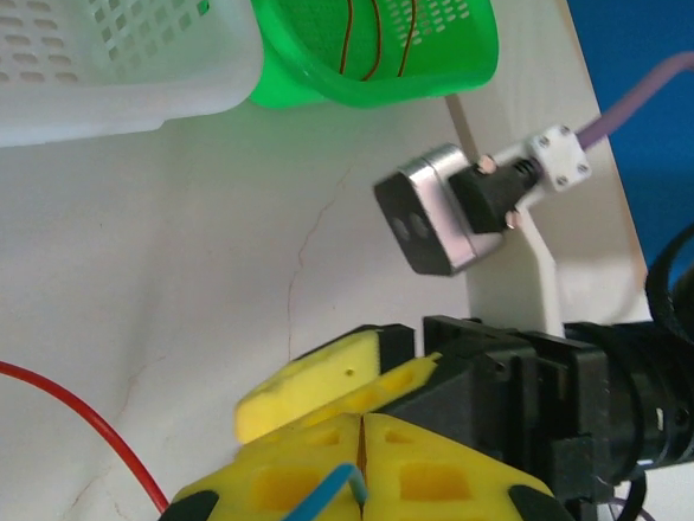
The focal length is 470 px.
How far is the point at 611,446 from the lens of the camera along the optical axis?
14.9 centimetres

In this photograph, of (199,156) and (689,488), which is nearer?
(199,156)

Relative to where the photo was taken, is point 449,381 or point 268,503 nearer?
point 268,503

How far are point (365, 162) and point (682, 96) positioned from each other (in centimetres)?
32.0

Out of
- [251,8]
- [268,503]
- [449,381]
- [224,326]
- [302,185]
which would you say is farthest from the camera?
[302,185]

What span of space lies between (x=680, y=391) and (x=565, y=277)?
17.80 inches

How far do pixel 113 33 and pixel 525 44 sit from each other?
1.436ft

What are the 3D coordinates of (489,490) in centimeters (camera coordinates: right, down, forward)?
(2.0, 3.2, 6.3)

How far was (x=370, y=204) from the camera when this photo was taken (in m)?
0.41

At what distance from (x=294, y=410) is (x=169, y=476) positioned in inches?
5.02

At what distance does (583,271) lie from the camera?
56.4 centimetres

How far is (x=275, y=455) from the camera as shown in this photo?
2.91 inches

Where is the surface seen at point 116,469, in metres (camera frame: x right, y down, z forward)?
(-0.119, 0.108, 0.239)

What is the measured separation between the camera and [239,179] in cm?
32.0

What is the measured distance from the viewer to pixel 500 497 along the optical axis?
2.40 inches

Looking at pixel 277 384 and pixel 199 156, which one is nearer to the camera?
pixel 277 384

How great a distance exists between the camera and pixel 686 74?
17.13 inches

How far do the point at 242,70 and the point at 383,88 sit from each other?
0.11 metres

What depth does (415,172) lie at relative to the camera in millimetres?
150

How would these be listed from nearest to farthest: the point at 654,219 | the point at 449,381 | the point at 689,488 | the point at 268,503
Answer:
the point at 268,503, the point at 449,381, the point at 654,219, the point at 689,488

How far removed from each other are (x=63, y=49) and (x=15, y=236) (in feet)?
0.34

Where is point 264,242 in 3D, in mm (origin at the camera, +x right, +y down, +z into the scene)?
(-57, -13, 324)

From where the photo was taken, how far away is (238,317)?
11.84 inches
